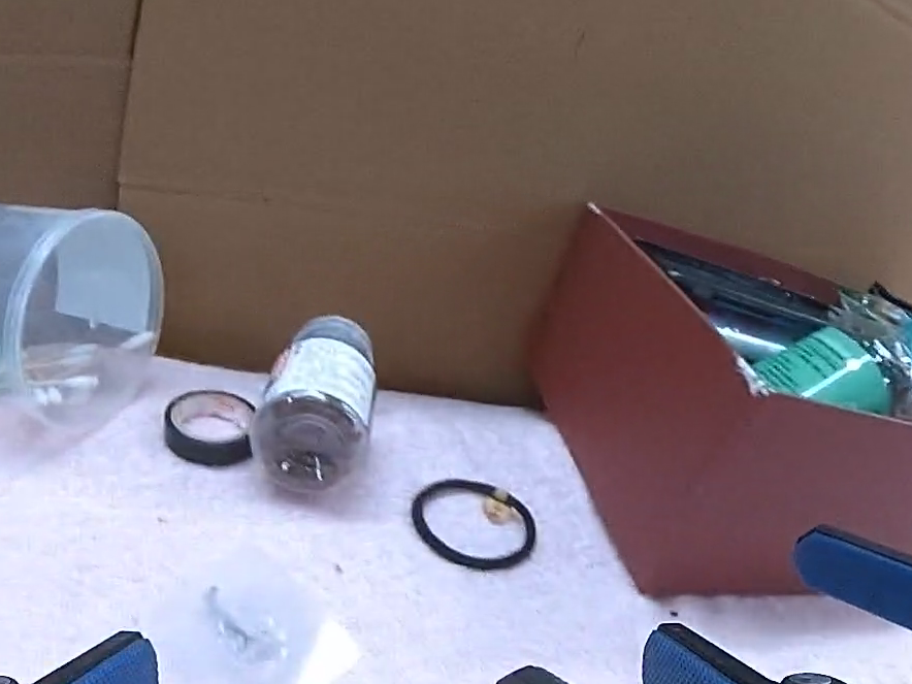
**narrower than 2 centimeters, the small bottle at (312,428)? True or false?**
False.

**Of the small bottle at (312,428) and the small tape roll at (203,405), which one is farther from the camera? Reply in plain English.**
When the small tape roll at (203,405) and the small bottle at (312,428) are compared by camera distance, the farther is the small tape roll.

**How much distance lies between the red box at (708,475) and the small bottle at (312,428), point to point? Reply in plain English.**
A straight line from the red box at (708,475) to the small bottle at (312,428) would be 14.9 centimeters long.

